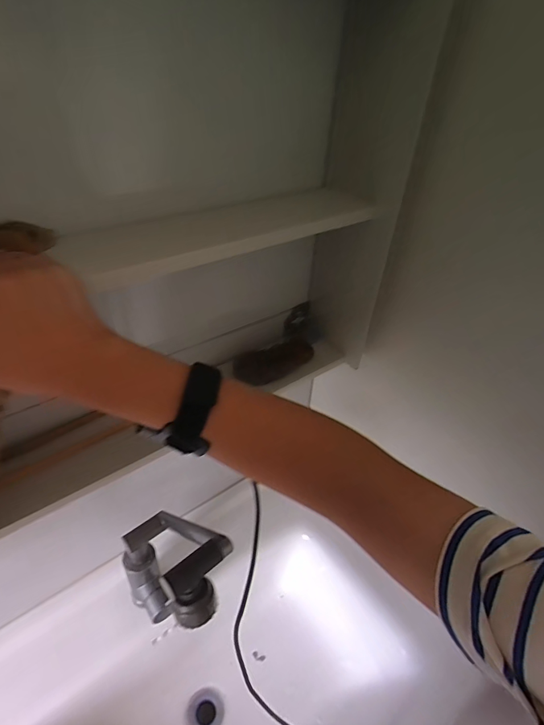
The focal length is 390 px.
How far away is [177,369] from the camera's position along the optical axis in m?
0.289

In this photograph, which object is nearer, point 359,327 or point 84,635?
point 359,327

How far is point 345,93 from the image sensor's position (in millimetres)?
449

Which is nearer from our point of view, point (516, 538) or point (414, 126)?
point (516, 538)

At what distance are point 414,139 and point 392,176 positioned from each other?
0.044m

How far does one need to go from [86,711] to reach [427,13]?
974 millimetres

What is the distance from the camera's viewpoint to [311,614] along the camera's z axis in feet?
2.327

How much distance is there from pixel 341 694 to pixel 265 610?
0.176 meters

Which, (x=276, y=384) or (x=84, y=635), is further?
(x=84, y=635)

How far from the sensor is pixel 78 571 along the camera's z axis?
684 mm

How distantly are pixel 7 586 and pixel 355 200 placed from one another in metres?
0.788

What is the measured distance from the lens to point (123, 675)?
636 mm

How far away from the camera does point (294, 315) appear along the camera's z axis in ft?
2.064

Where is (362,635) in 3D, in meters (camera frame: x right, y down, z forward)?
(0.153, 0.460, 0.661)

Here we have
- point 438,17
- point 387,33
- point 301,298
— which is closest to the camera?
point 438,17

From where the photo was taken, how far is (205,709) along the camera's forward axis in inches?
25.49

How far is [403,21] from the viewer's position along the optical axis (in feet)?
1.240

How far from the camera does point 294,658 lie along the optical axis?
68.5 centimetres

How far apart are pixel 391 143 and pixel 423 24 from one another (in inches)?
3.90

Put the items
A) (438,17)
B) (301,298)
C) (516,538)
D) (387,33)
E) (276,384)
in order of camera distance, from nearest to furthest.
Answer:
(516,538), (438,17), (387,33), (276,384), (301,298)

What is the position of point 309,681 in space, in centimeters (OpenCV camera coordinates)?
(6.3, 53.9, 66.3)

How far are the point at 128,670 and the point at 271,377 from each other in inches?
21.51

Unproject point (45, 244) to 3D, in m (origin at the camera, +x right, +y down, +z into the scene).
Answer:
(-0.196, -0.102, 0.339)
